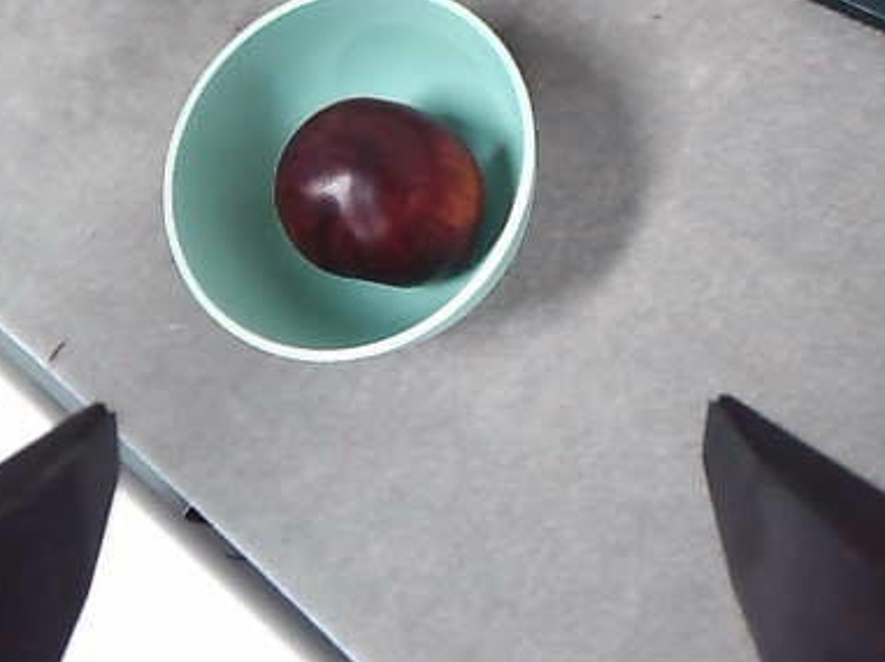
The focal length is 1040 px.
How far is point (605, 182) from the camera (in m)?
0.344
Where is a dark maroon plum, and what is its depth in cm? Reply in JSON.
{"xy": [379, 191], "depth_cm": 30.7}
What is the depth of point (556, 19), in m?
0.367
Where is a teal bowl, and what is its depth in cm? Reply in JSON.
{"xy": [405, 45], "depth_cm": 35.1}
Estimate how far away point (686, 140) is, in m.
0.338
